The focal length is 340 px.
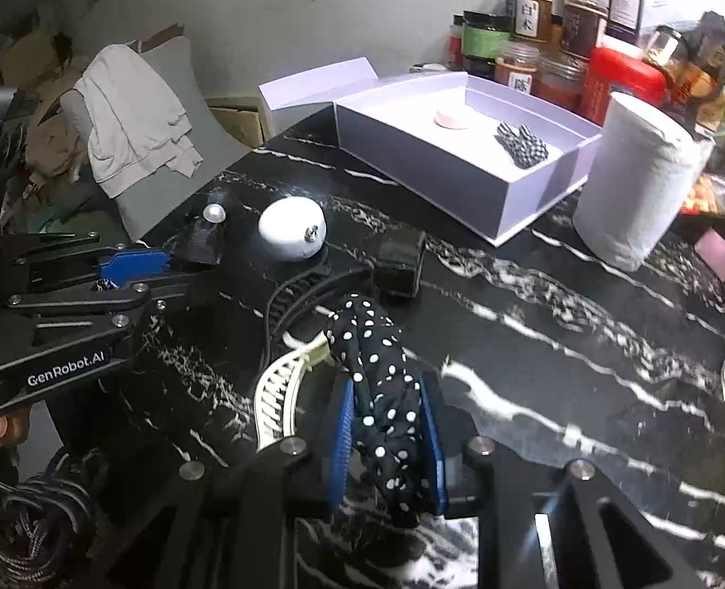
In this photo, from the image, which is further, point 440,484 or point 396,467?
point 396,467

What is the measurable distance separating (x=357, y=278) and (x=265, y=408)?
115 mm

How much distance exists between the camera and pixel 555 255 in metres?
0.247

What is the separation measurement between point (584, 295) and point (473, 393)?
127 mm

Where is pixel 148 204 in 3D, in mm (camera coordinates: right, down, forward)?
(-571, -238, 740)

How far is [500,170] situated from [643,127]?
17.3cm

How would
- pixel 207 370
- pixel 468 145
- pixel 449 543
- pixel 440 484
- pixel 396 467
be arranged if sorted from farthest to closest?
pixel 468 145
pixel 207 370
pixel 449 543
pixel 396 467
pixel 440 484

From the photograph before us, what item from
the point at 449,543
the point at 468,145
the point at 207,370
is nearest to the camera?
the point at 449,543

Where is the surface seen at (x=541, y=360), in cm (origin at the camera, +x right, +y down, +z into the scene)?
(11.2, 4.2, 18.8)

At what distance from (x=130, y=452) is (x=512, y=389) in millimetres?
241

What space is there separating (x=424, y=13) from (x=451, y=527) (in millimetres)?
726

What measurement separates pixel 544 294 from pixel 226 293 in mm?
233

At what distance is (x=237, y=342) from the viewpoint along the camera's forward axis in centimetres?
20.9

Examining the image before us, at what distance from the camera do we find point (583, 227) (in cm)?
24.9

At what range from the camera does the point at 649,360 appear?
0.177m

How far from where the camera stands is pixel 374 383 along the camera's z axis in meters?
0.120

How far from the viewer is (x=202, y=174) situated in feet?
2.862

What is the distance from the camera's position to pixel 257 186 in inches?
12.71

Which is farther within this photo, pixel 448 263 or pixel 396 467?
pixel 448 263

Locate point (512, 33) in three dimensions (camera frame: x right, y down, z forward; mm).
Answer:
(213, -391, 350)

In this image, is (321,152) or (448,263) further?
(321,152)

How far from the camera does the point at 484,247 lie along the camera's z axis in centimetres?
25.5

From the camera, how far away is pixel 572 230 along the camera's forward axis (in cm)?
26.3
